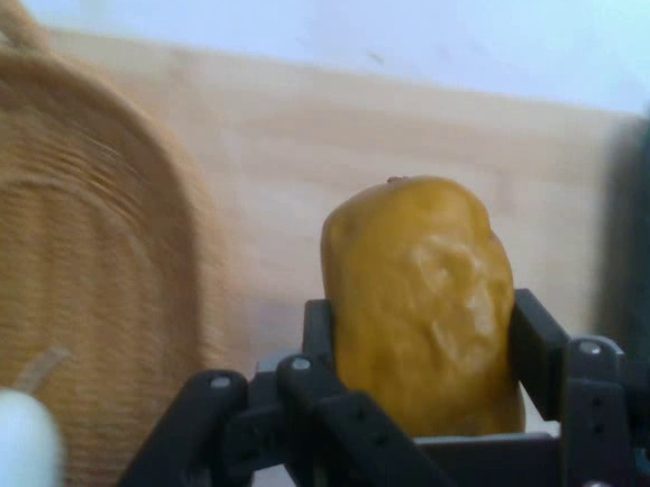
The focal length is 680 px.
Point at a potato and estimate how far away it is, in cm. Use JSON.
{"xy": [424, 296], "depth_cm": 16.1}
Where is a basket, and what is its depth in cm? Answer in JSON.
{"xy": [71, 274], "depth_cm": 35.9}
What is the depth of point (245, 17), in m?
0.41
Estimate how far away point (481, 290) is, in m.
0.16
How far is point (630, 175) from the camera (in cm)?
36.6
